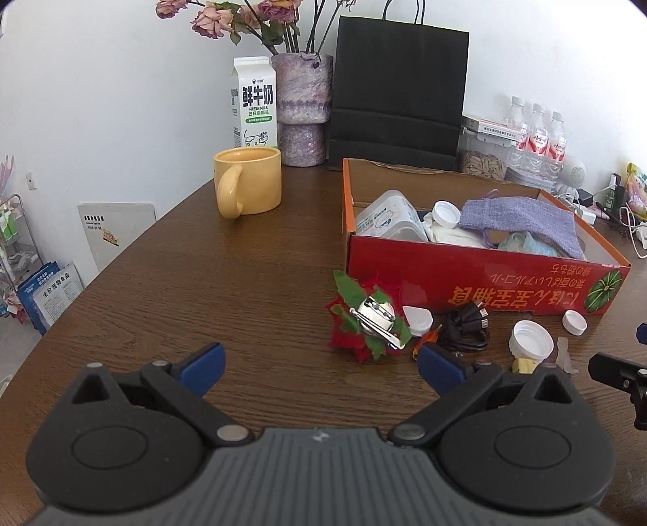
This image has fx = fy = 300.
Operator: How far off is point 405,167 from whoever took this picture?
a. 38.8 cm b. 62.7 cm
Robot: a
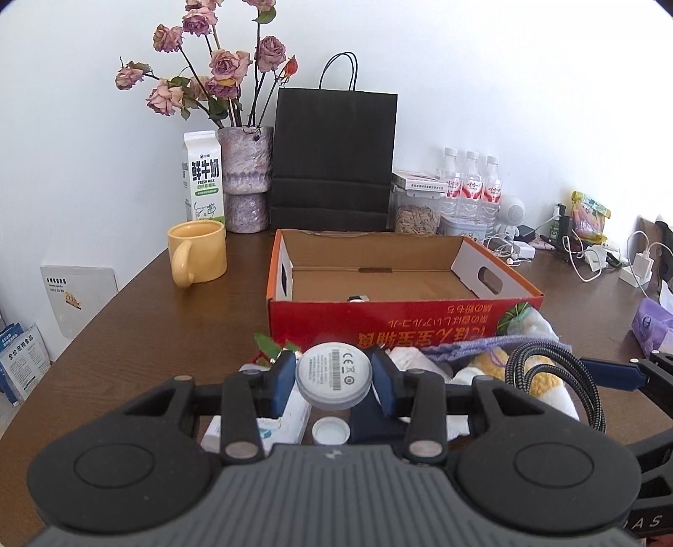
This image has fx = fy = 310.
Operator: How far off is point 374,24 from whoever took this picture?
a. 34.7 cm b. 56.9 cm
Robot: b
